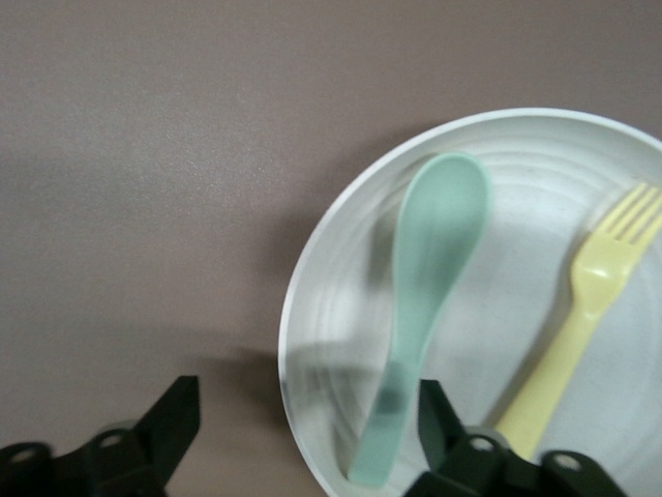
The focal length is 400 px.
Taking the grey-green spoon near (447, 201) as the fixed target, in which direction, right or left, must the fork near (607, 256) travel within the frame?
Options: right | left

left

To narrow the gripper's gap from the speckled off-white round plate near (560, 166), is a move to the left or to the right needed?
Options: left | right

right

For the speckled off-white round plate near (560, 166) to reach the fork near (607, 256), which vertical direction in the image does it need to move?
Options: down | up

down

